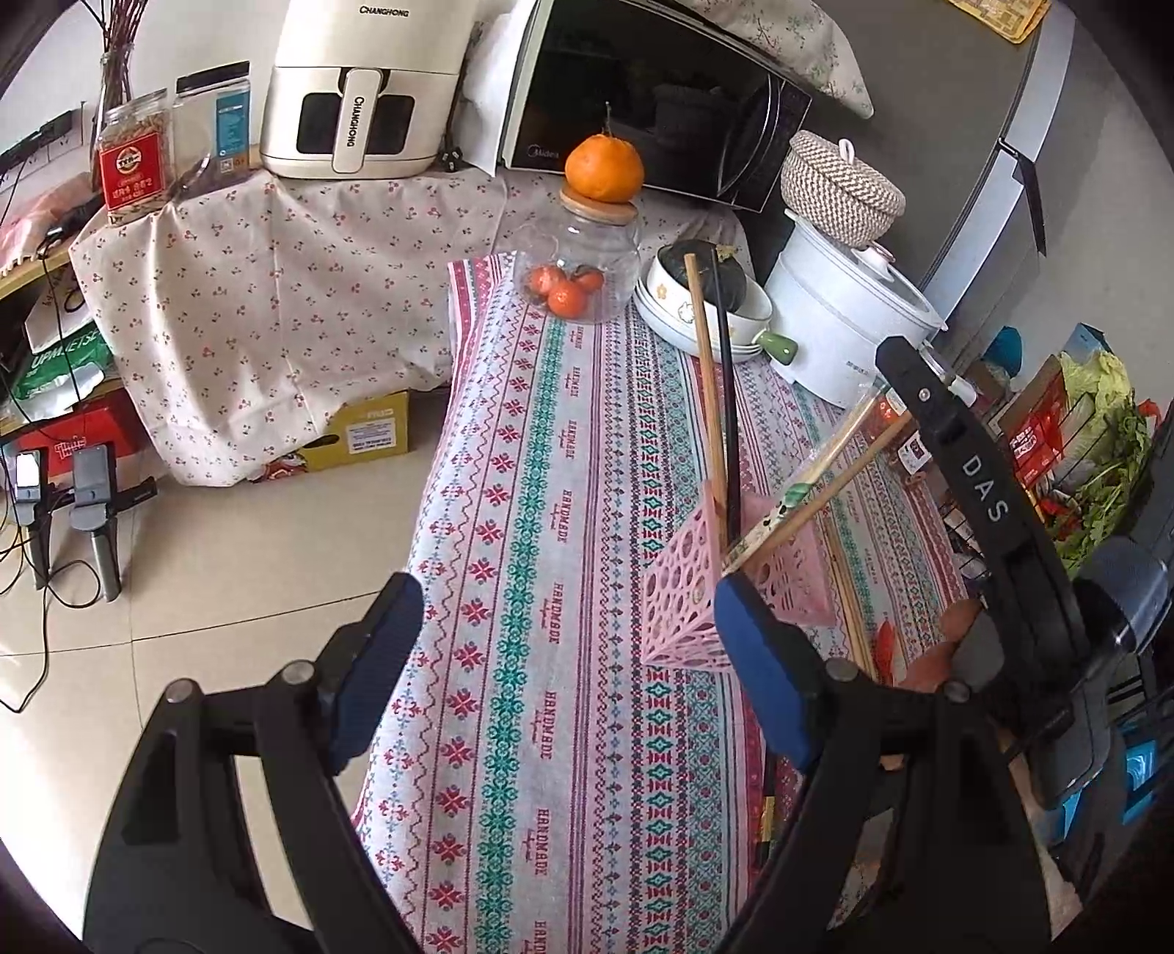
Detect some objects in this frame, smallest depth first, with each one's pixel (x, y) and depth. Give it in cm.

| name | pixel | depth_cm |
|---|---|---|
| pink plastic basket | [679, 630] | 21.7 |
| orange fruit | [604, 167] | 35.4 |
| woven basket | [823, 181] | 38.3 |
| white electric pot | [838, 302] | 40.6 |
| glass jar | [580, 261] | 42.3 |
| orange fruit | [541, 279] | 43.7 |
| orange fruit | [567, 299] | 43.9 |
| orange fruit | [591, 279] | 43.9 |
| white bowl | [654, 317] | 45.7 |
| white bowl | [754, 315] | 46.1 |
| yellow cardboard box | [374, 428] | 59.8 |

